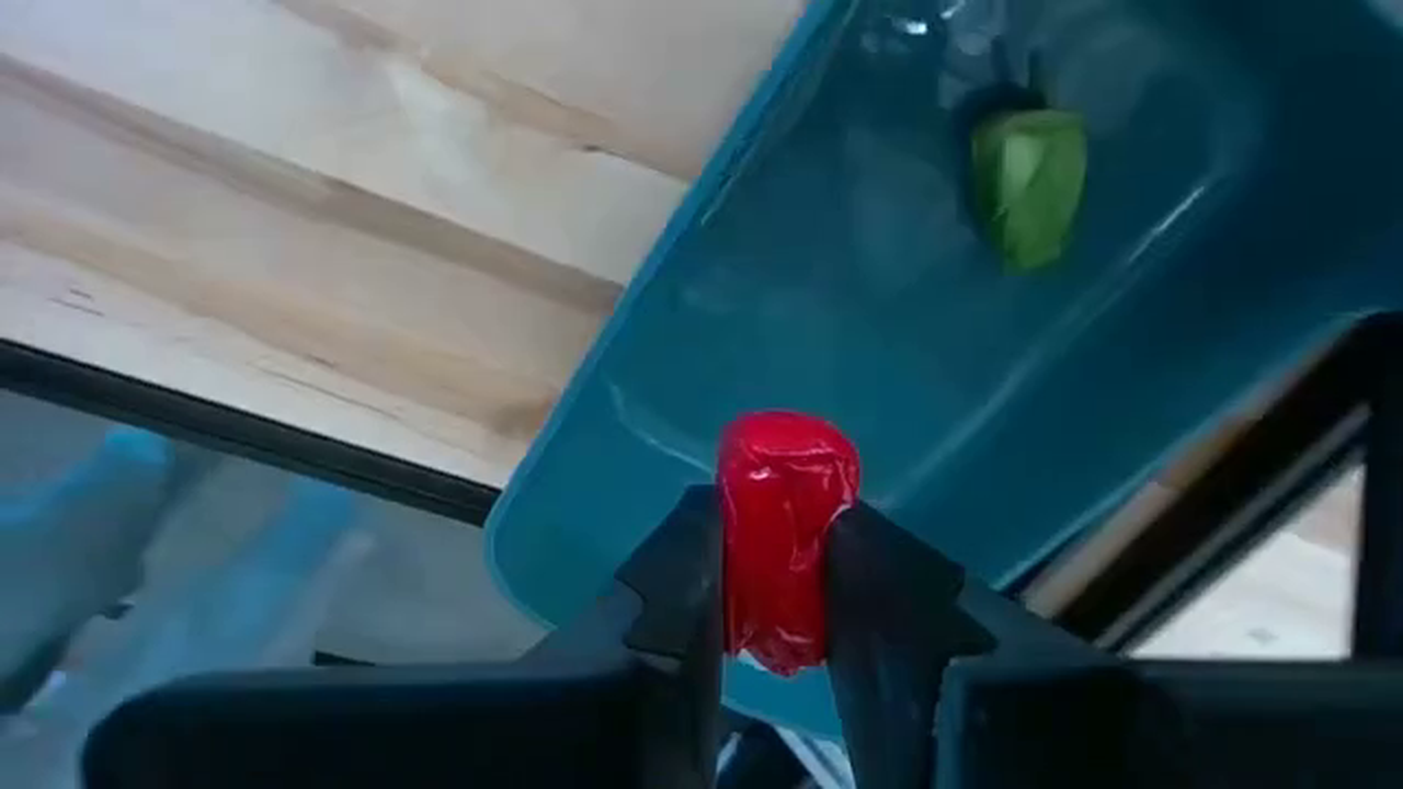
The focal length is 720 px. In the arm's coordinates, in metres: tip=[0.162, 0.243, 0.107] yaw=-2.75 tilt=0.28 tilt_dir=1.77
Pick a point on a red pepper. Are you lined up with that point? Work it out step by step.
Red pepper: at (785, 470)
Where the gripper would land: (783, 518)
Offset right in the picture ~ -0.001 m
Offset up in the picture ~ 0.018 m
Picture right, in the arm's axes = (cos(yaw), sin(yaw)) = (cos(-2.75), sin(-2.75)) = (-0.924, -0.382)
Picture up, in the arm's axes = (-sin(yaw), cos(yaw)) = (0.382, -0.924)
Move = offset right * picture right + offset up * picture up = -0.001 * (-0.924, -0.382) + 0.018 * (0.382, -0.924) = (0.008, -0.016) m
Target = tip + move = (0.162, 0.243) + (0.008, -0.016) = (0.170, 0.227) m
Distance to move = sqrt(0.008**2 + (-0.016)**2) = 0.018 m
Lined up (within 0.02 m)? 0.018 < 0.02, so yes
